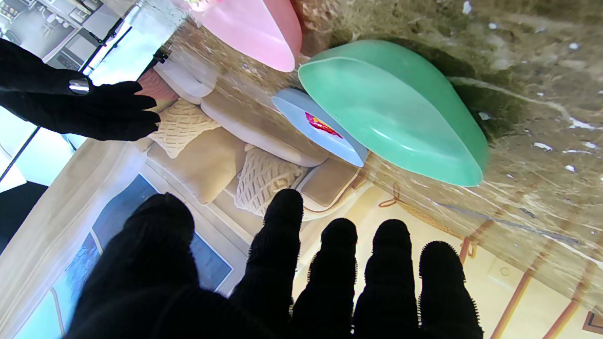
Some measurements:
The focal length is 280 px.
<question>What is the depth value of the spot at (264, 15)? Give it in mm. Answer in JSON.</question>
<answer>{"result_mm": 205}</answer>
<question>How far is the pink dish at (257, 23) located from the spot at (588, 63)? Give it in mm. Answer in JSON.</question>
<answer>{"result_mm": 194}</answer>
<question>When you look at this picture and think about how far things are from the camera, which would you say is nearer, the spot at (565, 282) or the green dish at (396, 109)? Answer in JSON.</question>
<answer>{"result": "green dish at (396, 109)"}</answer>
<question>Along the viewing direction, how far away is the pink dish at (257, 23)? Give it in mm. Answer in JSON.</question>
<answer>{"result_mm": 217}</answer>
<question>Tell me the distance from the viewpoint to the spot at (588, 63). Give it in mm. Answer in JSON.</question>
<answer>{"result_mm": 95}</answer>
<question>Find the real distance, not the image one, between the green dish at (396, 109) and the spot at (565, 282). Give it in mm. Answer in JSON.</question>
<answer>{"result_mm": 356}</answer>
